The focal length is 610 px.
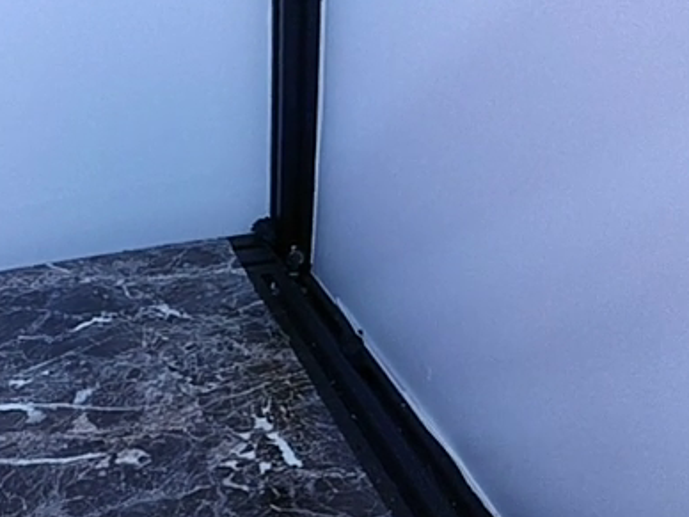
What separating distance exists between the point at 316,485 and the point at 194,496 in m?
0.06

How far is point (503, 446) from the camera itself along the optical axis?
30.7 centimetres

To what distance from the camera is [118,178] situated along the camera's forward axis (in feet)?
1.50

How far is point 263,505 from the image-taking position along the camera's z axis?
9.97 inches

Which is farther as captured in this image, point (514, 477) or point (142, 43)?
point (142, 43)

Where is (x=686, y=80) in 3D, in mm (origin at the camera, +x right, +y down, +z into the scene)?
(122, -62, 187)

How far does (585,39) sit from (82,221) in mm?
391

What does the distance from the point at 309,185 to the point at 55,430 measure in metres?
0.30

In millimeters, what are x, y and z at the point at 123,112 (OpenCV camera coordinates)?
(-167, -114, 436)

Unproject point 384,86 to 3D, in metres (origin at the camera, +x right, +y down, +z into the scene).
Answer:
(0.027, -0.110, 0.382)

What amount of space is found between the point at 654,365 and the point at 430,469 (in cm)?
16.0

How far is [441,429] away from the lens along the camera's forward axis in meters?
0.36

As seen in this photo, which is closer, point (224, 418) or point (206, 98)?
point (224, 418)

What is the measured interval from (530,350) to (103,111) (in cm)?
34.4

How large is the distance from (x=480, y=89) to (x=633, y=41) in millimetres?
101

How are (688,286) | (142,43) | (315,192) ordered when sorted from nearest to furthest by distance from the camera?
(688,286)
(142,43)
(315,192)

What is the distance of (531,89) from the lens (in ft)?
0.86

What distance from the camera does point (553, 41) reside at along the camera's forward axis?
24.4 centimetres

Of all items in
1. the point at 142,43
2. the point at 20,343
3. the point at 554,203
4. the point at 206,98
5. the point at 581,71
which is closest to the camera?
the point at 581,71

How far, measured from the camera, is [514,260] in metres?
0.29

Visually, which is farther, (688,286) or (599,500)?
(599,500)

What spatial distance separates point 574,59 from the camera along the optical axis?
23.5cm

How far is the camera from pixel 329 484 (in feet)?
0.88
